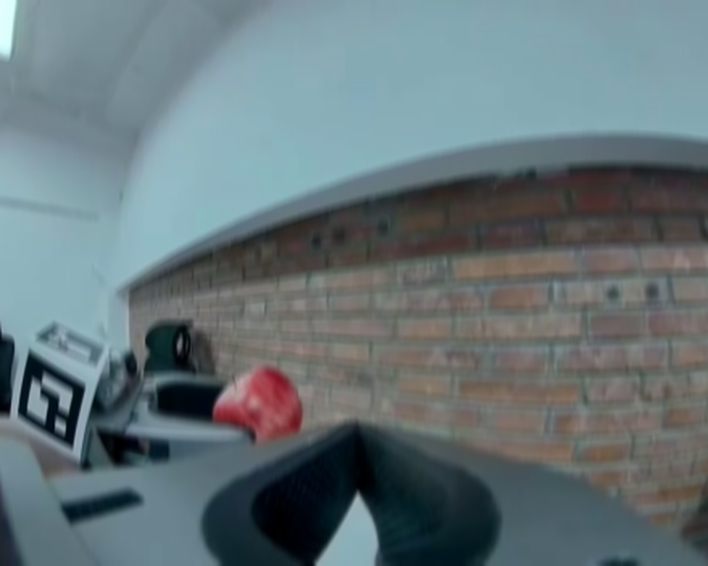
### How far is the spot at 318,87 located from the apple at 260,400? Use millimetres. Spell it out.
six hundred forty millimetres

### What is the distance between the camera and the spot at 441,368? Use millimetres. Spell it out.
four hundred thirty-seven millimetres

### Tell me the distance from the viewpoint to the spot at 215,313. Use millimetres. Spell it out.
eight hundred eighty-five millimetres

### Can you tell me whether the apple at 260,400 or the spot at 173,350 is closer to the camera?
the apple at 260,400

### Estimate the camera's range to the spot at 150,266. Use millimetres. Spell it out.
one thousand thirteen millimetres

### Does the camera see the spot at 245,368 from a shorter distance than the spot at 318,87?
no

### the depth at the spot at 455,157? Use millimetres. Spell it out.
three hundred fifty-one millimetres

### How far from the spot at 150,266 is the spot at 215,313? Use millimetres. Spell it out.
five hundred seven millimetres

